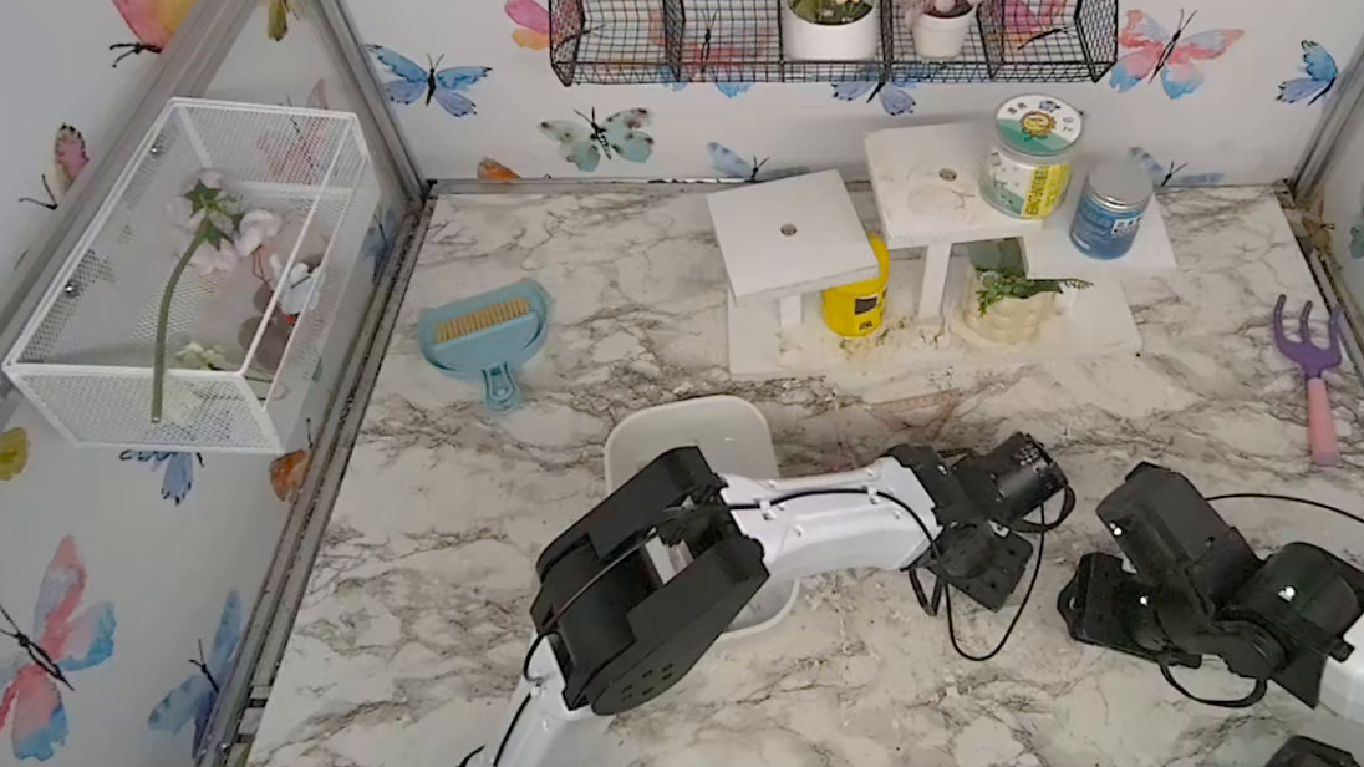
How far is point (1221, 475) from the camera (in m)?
0.98
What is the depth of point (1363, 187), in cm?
115.6
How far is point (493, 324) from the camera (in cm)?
108.4
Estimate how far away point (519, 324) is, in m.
1.08
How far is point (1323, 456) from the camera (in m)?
0.98
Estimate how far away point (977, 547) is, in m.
0.70
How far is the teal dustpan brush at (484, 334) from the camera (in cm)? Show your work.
Edge pixels: (421, 351), (548, 316)
Physical span ≈ 14.3 cm
Apparent span = √((548 − 421)² + (351 − 316)²) = 132 px
Focal length ≈ 940 px
Distance from the camera = focal length × physical span ÷ apparent span = 940 × 14.3 ÷ 132 = 101.8 cm
